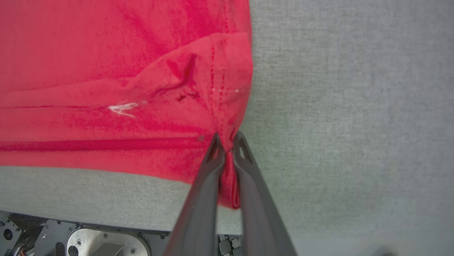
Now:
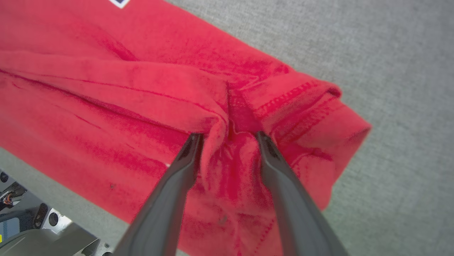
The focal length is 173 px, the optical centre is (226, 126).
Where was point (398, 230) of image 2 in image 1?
[335, 87]
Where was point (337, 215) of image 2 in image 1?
[277, 94]
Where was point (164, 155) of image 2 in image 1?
[112, 106]
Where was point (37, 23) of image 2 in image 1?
out of view
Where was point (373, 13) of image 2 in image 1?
out of view
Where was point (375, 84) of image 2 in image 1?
out of view
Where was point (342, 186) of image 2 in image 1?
[271, 67]
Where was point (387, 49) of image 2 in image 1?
out of view
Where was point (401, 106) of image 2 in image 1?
out of view
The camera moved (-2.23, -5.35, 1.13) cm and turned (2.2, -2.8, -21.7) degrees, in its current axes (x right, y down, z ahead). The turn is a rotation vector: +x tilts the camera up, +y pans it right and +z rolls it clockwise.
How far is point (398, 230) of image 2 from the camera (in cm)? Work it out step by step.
Same point in image 1: (335, 87)
Lens distortion: too large to triangulate
Depth ~ 9.6 cm
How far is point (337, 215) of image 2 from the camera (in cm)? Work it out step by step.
Same point in image 1: (277, 94)
Lens distortion: small
Without the rotation = (277, 94) rotated by (-2.2, 2.8, 21.7) degrees = (293, 123)
Shift in y = 123 - 215 = -92 px
Pixels from centre = 123 - 126 = -3 px
Depth = (focal length * move down - pixels from centre * move ahead) / shift = (173 * (-5.35) - (-3) * 1.13) / (-92) = (-925.55 - (-3.39)) / (-92) = -922.16 / (-92) = 10.0 cm
